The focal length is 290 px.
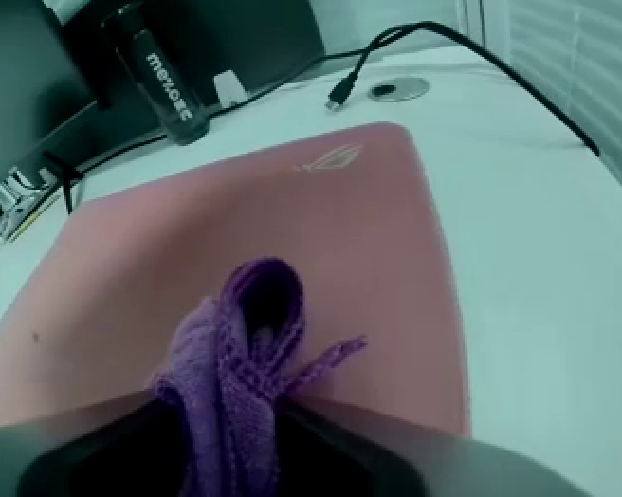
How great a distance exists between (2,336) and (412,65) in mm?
597

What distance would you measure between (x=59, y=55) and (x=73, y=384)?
34.1cm

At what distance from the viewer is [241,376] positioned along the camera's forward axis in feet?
0.259

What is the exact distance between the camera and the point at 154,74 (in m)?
0.297

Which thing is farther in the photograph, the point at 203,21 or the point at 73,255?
the point at 203,21

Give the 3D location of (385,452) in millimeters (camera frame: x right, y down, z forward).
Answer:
(19, 44, 57)

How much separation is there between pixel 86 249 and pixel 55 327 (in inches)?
4.20

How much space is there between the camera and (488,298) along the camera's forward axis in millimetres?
135

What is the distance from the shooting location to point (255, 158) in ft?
0.920

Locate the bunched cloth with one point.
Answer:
[258, 319]

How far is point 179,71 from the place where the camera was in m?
0.317

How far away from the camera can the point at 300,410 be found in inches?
3.04

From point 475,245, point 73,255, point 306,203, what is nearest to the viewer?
point 475,245

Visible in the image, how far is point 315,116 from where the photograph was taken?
311 millimetres

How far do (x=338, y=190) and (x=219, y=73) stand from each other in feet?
1.034

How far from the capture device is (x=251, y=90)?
0.404 meters

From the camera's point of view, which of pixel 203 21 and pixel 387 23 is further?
pixel 387 23

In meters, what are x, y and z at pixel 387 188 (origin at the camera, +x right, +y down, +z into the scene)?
(0.053, -0.040, 0.200)
